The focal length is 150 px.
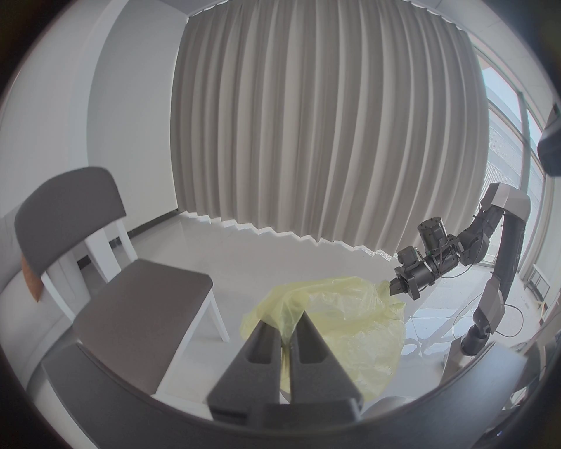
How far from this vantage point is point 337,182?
123.6 centimetres

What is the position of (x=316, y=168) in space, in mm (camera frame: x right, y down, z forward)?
(308, -484, 1235)

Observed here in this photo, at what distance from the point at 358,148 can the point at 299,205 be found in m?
0.722

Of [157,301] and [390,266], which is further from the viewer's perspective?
[390,266]

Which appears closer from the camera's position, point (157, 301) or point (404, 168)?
point (157, 301)

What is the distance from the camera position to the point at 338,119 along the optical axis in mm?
992

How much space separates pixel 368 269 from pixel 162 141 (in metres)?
2.561

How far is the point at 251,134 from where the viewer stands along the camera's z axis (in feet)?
4.229

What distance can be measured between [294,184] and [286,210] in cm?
25.6

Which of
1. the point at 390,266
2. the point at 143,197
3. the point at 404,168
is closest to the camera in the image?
the point at 404,168

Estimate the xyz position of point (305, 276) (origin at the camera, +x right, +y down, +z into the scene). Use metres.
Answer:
(0.188, 0.375, 1.068)

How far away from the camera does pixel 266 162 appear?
4.330 feet

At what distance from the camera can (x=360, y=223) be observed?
127.9 cm

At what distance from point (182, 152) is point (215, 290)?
1608mm

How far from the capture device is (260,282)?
99.0 centimetres

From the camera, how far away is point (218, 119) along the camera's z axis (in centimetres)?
122.3

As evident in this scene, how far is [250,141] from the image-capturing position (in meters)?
1.323

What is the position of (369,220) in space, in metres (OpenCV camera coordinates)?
(0.833, -0.043, 1.286)

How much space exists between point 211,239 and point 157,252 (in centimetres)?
54.0

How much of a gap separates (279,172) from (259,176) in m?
0.188

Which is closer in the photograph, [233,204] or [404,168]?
[404,168]

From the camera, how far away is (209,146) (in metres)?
1.375

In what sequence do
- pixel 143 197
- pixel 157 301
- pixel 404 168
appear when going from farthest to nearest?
pixel 143 197, pixel 404 168, pixel 157 301
